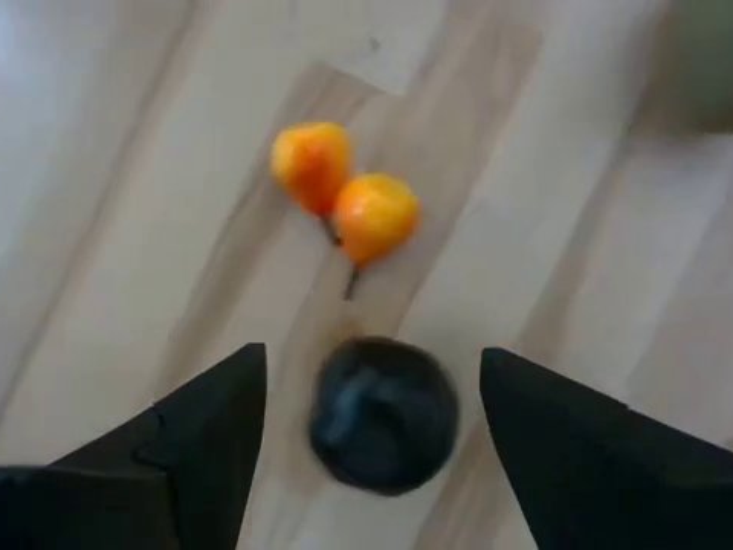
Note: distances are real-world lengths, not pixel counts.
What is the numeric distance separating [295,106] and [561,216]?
0.382 ft

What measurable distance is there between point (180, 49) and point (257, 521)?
0.660 ft

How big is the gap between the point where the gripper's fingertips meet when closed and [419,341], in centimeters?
9.6

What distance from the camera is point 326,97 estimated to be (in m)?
0.203

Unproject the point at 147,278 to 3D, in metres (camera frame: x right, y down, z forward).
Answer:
(-0.093, 0.002, 0.202)

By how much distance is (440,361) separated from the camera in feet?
0.668

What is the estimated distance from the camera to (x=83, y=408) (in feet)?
0.665

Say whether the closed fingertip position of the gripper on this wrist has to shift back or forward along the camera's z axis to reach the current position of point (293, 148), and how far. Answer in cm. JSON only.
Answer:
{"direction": "forward", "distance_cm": 6.2}

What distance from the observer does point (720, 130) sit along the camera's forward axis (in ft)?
0.636

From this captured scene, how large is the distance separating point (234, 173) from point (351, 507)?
0.483 feet

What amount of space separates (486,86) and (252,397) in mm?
165

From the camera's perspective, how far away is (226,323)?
20.3cm

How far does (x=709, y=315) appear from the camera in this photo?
204 mm

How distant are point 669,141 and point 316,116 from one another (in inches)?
5.53

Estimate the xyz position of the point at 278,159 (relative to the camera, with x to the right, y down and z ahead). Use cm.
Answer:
(-3.2, -4.2, 17.7)

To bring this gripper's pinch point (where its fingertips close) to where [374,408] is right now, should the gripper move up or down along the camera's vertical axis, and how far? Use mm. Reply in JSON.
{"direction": "down", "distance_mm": 22}

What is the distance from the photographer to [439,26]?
20.3cm

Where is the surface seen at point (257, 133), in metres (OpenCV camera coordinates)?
(-0.046, -0.059, 0.203)

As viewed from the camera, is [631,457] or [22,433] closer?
[631,457]

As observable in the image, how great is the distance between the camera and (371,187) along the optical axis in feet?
0.576

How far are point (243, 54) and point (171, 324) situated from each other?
117 mm

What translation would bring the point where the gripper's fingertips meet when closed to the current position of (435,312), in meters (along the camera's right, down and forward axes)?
(0.026, -0.005, 0.094)

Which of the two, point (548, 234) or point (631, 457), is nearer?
point (631, 457)

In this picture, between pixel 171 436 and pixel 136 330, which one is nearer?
pixel 171 436

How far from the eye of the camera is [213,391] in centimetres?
7.9
